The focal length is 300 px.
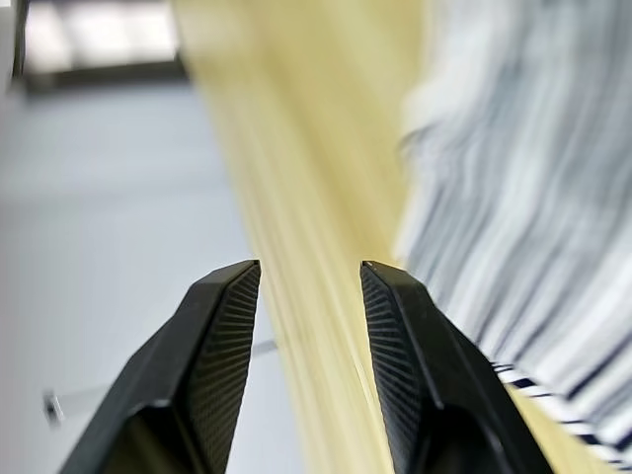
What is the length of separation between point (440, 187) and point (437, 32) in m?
0.067

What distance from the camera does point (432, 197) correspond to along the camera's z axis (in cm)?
15.9

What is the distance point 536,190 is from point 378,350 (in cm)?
9.1

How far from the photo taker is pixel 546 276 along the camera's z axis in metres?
0.118

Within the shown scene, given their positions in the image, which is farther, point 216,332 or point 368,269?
point 368,269

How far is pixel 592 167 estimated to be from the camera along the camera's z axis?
9.7cm

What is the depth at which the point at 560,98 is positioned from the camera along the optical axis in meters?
0.100

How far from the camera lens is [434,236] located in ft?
0.542

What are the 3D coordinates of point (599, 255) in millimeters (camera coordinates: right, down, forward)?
(96, 1, 102)

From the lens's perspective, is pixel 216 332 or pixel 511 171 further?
pixel 511 171

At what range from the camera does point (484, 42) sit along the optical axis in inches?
4.53

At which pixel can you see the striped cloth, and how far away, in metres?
(532, 197), 0.115 metres

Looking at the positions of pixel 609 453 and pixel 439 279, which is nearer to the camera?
pixel 609 453

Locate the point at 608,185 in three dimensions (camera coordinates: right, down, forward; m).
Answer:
(0.093, -0.022, 0.095)

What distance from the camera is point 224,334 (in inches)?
2.62

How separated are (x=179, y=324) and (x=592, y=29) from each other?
5.65 inches

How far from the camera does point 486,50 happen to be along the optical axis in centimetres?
11.5

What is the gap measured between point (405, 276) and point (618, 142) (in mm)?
83
